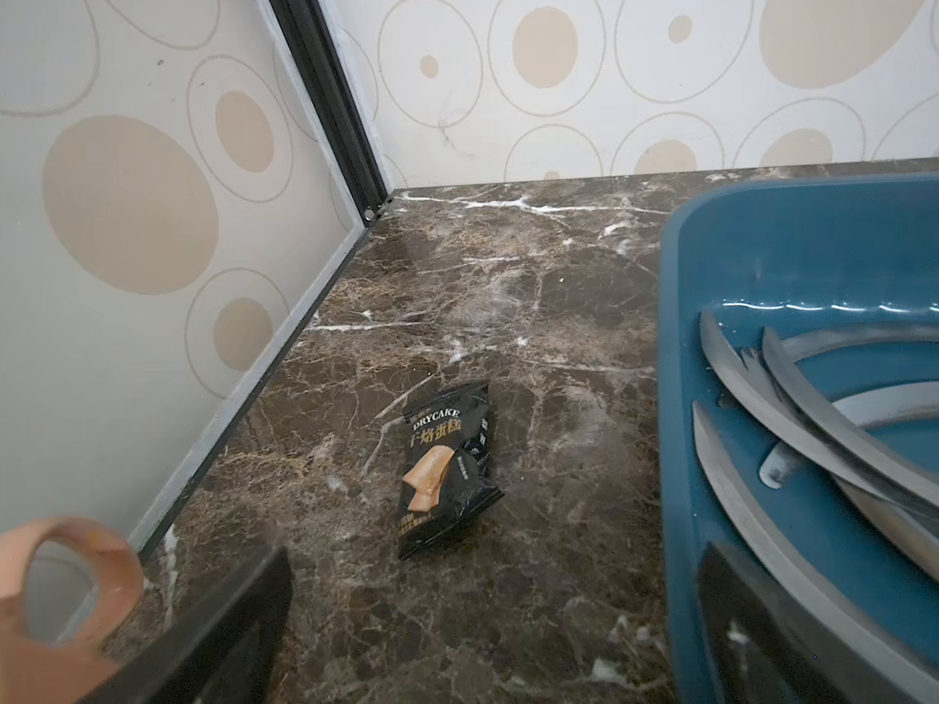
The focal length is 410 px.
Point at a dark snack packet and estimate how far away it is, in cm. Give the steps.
Position in the image: (447, 492)
Opposite edges: (433, 399), (452, 535)
Size in pixels = sqrt((452 - 433)^2 + (535 - 399)^2) = 137 px
Actual size ≈ 6.5 cm
Depth = focal length * actual size / size in pixels = 410 * 6.5 / 137 = 19.5 cm
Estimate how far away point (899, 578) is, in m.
0.150
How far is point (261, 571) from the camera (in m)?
0.084
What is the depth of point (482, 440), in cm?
20.6
